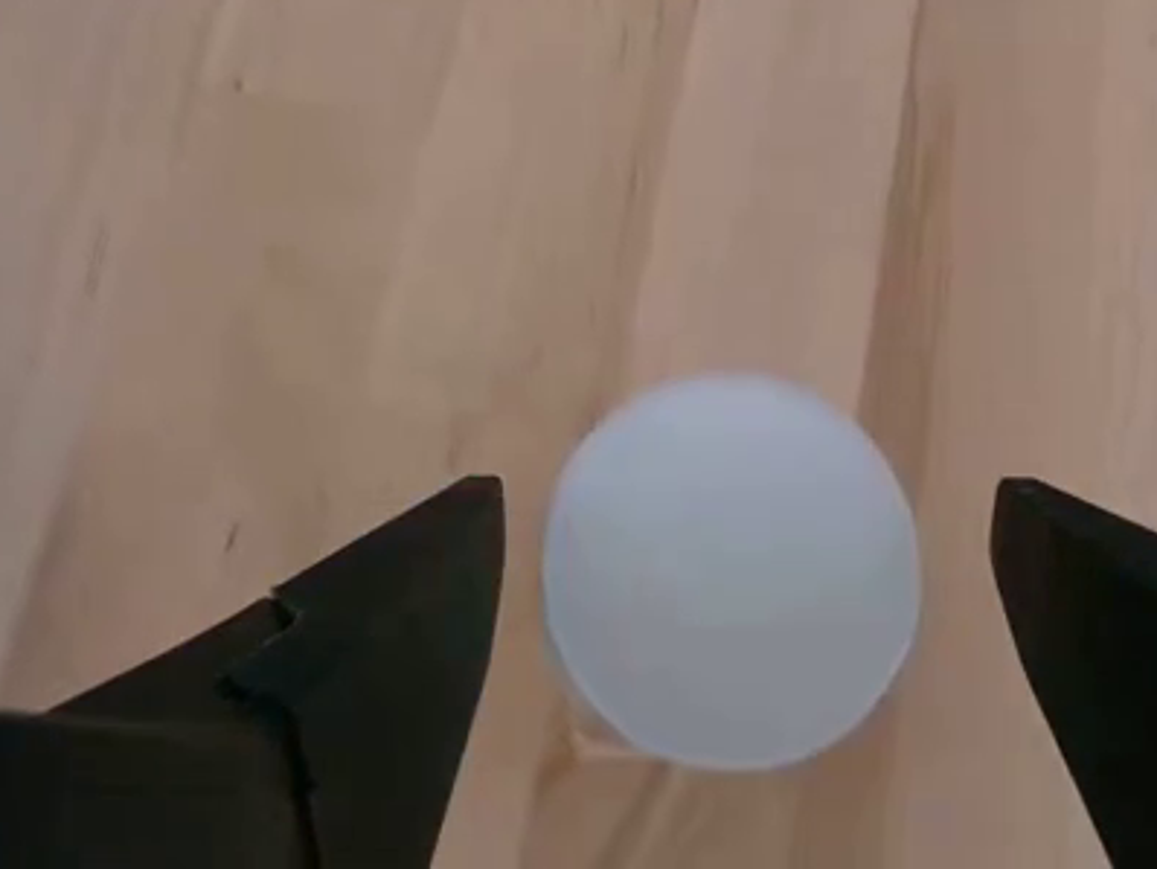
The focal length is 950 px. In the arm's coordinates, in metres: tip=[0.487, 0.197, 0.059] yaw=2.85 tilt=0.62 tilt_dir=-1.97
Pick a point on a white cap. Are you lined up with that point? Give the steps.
White cap: at (731, 576)
Where the gripper would land if it went straight down: (766, 515)
Error right in the picture ≈ -0.004 m
Error up in the picture ≈ -0.007 m
Picture right, in the arm's axes = (cos(yaw), sin(yaw)) = (cos(2.85), sin(2.85)) = (-0.958, 0.287)
Picture up, in the arm's axes = (-sin(yaw), cos(yaw)) = (-0.287, -0.958)
Move = error right * picture right + error up * picture up = -0.004 * (-0.958, 0.287) + (-0.007) * (-0.287, -0.958) = (0.006, 0.006) m
New position = tip + move = (0.487, 0.197) + (0.006, 0.006) = (0.493, 0.203) m
Distance to move = sqrt(0.006^2 + 0.006^2) = 0.008 m
Lined up (within 0.02 m)? 0.008 < 0.02, so yes
